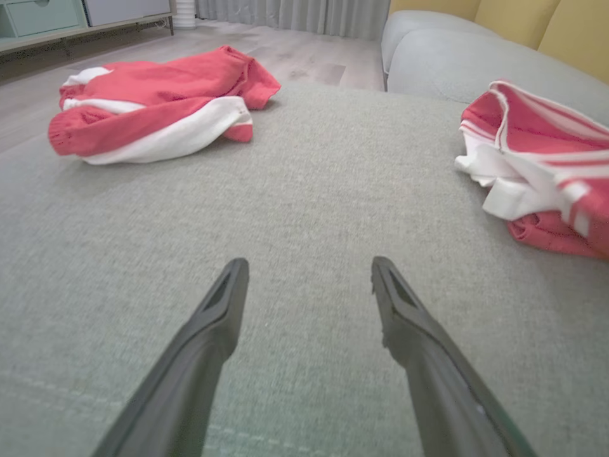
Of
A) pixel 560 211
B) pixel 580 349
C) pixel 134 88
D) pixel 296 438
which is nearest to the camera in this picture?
pixel 296 438

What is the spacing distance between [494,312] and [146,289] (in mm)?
184

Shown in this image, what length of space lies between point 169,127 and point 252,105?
11.3 centimetres

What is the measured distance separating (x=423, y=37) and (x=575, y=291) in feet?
4.19

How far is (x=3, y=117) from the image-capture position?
3.790ft

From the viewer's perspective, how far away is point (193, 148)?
24.3 cm

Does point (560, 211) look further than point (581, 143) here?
No

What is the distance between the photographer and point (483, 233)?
19.8cm

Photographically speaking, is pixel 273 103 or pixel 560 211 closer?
pixel 560 211

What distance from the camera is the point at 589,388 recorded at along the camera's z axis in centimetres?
13.6

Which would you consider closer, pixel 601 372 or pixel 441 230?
pixel 601 372

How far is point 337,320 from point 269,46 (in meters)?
2.87

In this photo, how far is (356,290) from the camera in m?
0.17

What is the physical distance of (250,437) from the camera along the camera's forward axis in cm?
12.2

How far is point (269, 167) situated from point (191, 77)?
11.1 cm

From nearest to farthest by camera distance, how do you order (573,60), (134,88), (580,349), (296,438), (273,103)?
(296,438), (580,349), (134,88), (273,103), (573,60)

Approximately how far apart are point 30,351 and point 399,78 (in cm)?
120.2

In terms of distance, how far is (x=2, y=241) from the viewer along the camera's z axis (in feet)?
0.59

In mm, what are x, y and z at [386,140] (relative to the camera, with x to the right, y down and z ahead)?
(74, -79, 284)

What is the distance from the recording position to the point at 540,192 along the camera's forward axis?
0.589ft

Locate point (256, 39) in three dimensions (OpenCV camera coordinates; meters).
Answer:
(-0.418, -1.665, 2.785)

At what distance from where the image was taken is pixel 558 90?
63.4 centimetres

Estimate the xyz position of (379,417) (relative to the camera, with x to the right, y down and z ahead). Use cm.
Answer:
(3.2, 8.1, 12.7)
